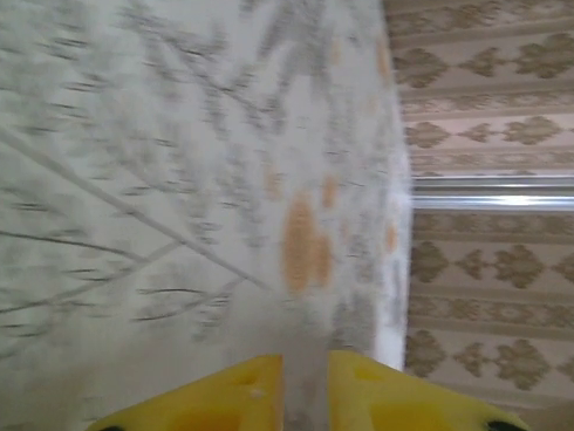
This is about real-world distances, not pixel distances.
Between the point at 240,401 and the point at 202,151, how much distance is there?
0.08 m

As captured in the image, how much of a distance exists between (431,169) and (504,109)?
17.9cm

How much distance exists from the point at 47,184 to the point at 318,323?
7.11 inches

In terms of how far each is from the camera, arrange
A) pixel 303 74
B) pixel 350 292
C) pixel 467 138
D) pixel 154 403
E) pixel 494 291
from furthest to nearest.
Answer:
pixel 494 291 > pixel 467 138 > pixel 350 292 > pixel 303 74 > pixel 154 403

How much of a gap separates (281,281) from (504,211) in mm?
628

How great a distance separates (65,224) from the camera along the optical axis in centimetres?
8.6

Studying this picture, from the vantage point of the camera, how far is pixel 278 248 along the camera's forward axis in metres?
0.19

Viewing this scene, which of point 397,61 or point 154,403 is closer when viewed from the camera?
point 154,403

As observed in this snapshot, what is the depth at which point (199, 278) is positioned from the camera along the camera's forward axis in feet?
0.43

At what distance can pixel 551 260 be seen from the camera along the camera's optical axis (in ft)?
2.17

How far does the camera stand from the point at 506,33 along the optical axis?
1.438ft

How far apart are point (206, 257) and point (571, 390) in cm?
64.3

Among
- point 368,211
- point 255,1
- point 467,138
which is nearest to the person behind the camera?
point 255,1

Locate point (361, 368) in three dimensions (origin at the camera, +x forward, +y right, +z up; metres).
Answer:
(0.083, 0.014, -0.028)

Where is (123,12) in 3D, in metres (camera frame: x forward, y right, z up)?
(0.098, -0.035, 0.044)

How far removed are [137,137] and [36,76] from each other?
0.090ft

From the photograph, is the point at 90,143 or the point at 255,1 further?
the point at 255,1

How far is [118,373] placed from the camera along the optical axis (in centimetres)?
10.0

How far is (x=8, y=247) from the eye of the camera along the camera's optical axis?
0.246ft

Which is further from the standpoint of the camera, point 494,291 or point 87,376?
point 494,291

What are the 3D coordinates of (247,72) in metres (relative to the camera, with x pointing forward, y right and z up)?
(0.157, -0.013, 0.049)

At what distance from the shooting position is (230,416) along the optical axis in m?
0.07

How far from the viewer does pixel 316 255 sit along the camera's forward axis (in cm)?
23.6
